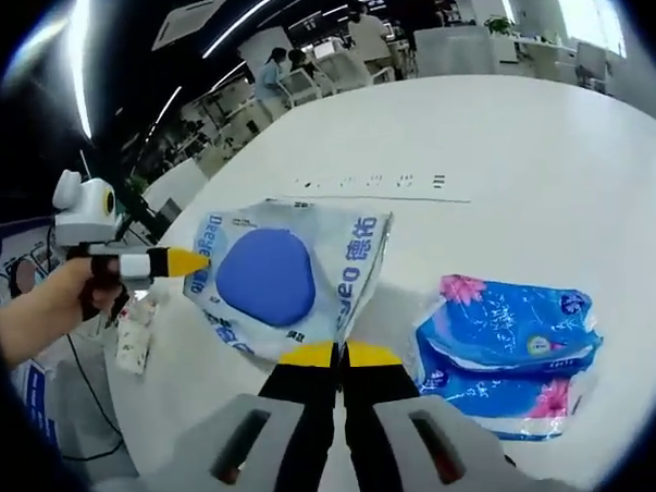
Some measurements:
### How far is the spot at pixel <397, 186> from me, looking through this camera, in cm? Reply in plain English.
From where the picture was taken, the spot at pixel <397, 186> is about 26 centimeters away.

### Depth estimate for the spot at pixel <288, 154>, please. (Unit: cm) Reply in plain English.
From where the picture was taken, the spot at pixel <288, 154> is about 49 centimeters away.

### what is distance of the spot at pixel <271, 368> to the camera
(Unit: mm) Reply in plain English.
The camera sees the spot at pixel <271, 368> at a depth of 181 millimeters.

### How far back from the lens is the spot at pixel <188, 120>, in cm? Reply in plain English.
The spot at pixel <188, 120> appears at a camera distance of 386 centimeters.

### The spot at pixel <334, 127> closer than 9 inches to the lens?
no

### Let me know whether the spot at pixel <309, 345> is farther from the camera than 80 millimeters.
yes

